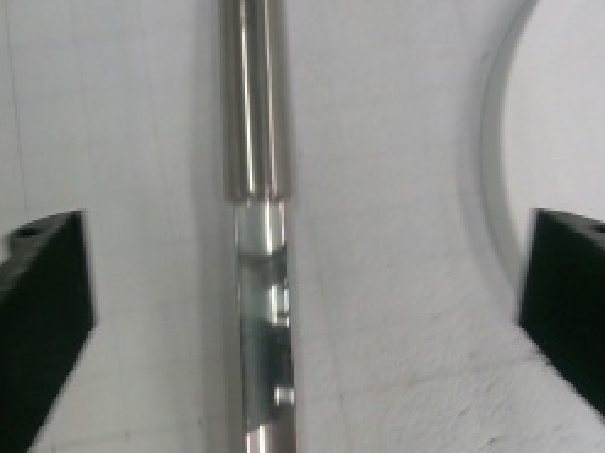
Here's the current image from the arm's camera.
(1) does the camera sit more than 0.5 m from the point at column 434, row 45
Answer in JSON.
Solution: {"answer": false}
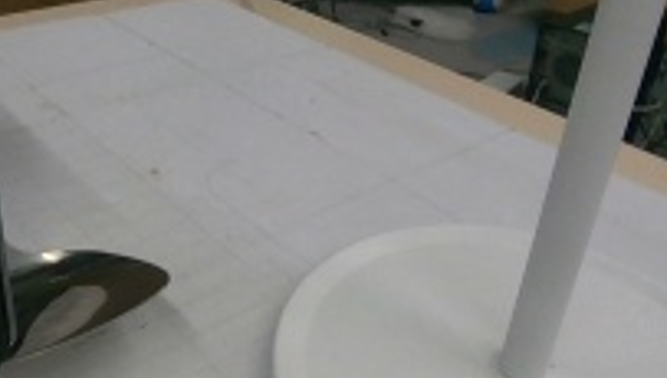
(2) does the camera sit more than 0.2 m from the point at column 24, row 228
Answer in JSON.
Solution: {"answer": true}
